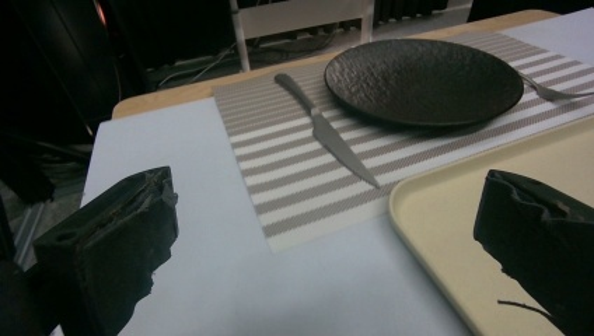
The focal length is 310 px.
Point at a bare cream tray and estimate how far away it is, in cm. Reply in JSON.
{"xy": [436, 199], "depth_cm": 23.1}
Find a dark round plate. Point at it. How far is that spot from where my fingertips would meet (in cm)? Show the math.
Where the fingertips would meet: at (323, 188), depth ~ 11.4 cm
Dark round plate: at (411, 81), depth ~ 35.9 cm
Ahead = object depth - fingertip depth = 35.9 - 11.4 = 24.5 cm
Right of the fingertips ~ 12.5 cm
Down from the fingertips ~ -11.0 cm
Total distance = sqrt(ahead**2 + right**2 + down**2) = sqrt(24.5**2 + 12.5**2 + (-11.0)**2) = 29.6 cm
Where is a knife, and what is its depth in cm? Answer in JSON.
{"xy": [327, 136], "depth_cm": 30.2}
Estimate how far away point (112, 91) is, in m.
1.270
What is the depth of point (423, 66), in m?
0.382
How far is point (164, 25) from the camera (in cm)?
177.8
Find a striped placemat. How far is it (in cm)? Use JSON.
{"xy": [313, 199], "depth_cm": 24.4}
